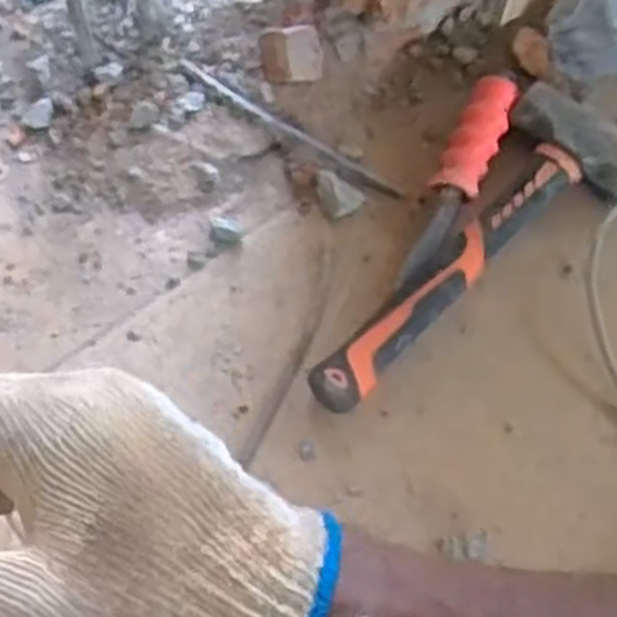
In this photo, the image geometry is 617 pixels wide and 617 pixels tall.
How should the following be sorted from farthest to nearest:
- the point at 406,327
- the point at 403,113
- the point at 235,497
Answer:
the point at 403,113 → the point at 406,327 → the point at 235,497

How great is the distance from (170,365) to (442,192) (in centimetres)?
22.7

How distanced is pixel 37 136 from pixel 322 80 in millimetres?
218

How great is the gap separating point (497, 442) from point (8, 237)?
0.375 metres

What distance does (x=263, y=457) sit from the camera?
661 millimetres

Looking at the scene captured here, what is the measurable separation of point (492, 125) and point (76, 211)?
11.85 inches

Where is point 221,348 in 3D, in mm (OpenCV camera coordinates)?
(-61, 28, 697)

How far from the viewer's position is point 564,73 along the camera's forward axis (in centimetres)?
78.4

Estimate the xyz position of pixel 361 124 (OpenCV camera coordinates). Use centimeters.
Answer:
(3.7, -13.4, 76.4)

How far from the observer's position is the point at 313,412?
681 mm

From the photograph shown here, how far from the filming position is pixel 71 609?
0.271m

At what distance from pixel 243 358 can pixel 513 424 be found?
0.610 ft

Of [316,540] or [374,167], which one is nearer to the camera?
[316,540]

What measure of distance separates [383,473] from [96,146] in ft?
1.053

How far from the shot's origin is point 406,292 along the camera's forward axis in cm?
71.4

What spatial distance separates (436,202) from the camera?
74.0cm

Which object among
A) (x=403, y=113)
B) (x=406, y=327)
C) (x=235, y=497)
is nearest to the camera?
(x=235, y=497)

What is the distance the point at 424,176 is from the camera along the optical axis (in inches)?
29.48

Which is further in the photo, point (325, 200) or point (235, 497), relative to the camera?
point (325, 200)

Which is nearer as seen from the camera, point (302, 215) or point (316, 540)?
point (316, 540)

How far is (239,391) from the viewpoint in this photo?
2.232ft

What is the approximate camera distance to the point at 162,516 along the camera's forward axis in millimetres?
290

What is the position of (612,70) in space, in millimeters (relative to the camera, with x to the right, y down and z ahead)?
(210, -164, 756)
